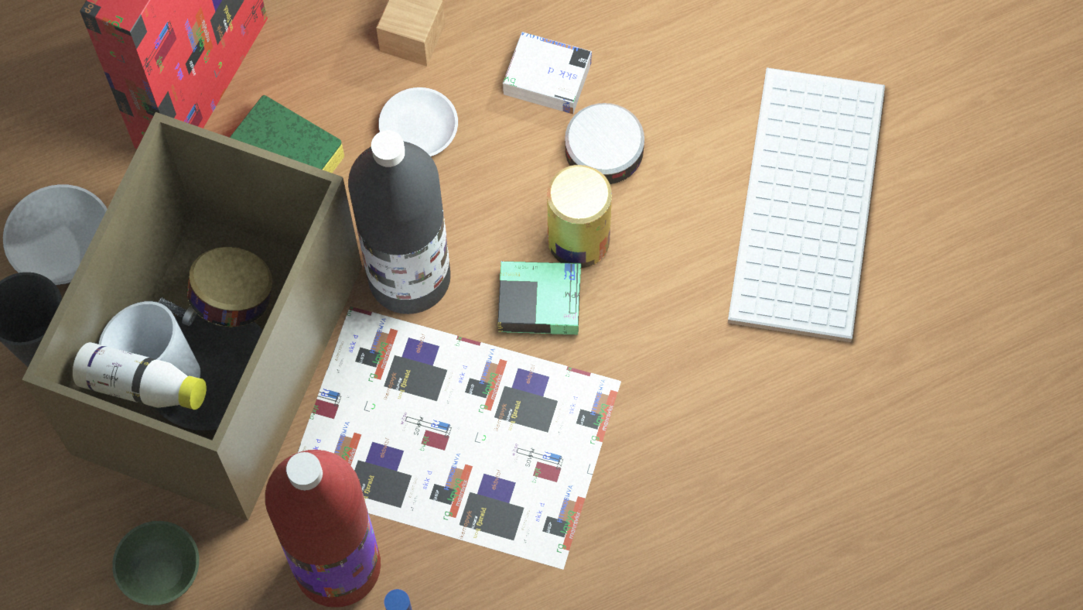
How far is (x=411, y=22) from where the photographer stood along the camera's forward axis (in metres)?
2.425

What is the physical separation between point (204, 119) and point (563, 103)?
39.1cm

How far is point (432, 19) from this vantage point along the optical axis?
2.427 meters

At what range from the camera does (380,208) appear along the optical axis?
83.95 inches

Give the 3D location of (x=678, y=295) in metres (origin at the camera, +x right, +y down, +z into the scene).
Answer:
(0.145, -0.010, 2.362)

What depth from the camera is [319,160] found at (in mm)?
2384

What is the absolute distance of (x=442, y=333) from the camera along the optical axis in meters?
2.348

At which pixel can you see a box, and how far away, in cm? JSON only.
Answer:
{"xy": [547, 73], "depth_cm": 243.1}

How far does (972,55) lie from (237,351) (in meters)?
0.865

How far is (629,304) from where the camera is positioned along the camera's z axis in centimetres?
235.8

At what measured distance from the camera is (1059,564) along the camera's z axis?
7.370 feet

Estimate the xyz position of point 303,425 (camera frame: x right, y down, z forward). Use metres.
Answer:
(-0.245, 0.124, 2.311)

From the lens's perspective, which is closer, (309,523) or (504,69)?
(309,523)

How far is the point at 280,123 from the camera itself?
2.401 m

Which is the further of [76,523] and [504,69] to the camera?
[504,69]

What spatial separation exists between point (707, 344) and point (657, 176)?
0.200 meters

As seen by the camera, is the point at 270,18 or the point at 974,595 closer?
the point at 974,595

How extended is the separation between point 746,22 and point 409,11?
0.374 meters
